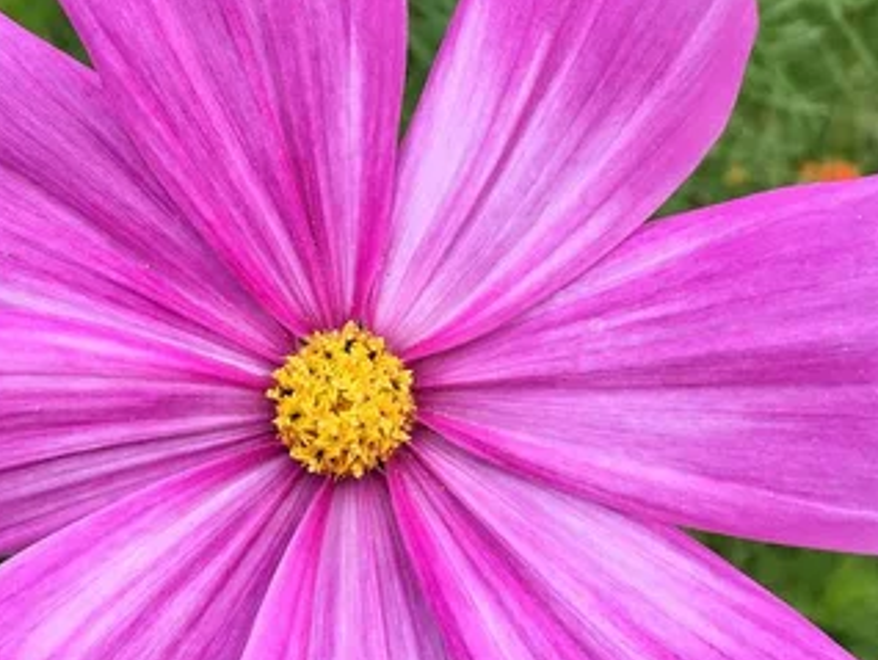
### Please report the distance between the lens and the flower disc florets.
~16.6 centimeters

### Measure the width of the flower disc florets from the image.
~1.1 centimeters

